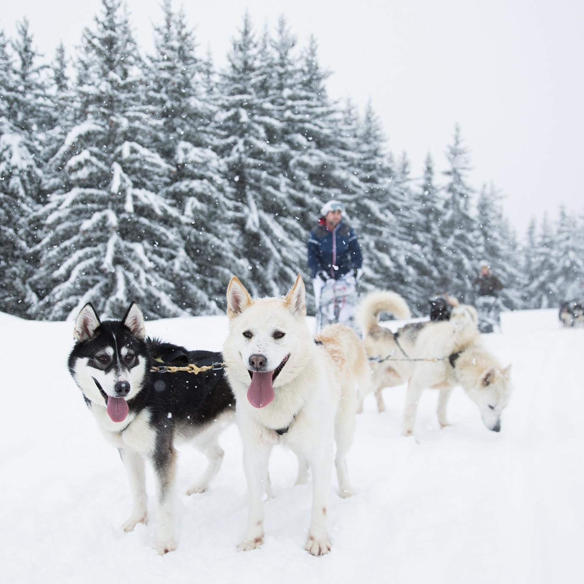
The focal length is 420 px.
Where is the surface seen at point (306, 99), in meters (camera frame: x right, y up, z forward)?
(0.67, 8.75, 19.08)

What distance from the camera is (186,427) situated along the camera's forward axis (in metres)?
2.98

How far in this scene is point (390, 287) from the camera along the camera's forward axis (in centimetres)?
2247

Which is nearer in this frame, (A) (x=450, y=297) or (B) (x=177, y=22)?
(A) (x=450, y=297)

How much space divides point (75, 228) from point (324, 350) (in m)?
13.2

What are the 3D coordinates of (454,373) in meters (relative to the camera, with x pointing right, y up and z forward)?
(1.83, -0.92, 4.74)

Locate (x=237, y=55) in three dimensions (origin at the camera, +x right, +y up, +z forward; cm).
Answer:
(-233, 1008, 1787)

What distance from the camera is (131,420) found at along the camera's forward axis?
8.41 feet

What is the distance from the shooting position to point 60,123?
16.5 metres

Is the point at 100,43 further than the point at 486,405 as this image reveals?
Yes

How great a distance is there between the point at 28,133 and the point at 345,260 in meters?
16.8

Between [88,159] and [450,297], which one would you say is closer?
[450,297]

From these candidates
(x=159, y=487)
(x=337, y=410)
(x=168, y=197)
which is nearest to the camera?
(x=159, y=487)

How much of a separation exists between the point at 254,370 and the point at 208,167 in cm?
1459

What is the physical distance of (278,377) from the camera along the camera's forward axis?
8.30 feet

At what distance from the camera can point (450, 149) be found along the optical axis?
89.2 feet

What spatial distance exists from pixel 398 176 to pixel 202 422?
2478cm

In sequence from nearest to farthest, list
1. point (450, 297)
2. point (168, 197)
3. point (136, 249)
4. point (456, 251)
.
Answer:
1. point (450, 297)
2. point (136, 249)
3. point (168, 197)
4. point (456, 251)

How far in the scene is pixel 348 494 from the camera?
10.2ft

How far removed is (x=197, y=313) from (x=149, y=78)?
30.0 feet

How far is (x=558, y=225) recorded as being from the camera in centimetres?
3870

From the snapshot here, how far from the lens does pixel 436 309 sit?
693 cm

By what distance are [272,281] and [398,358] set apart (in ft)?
35.9
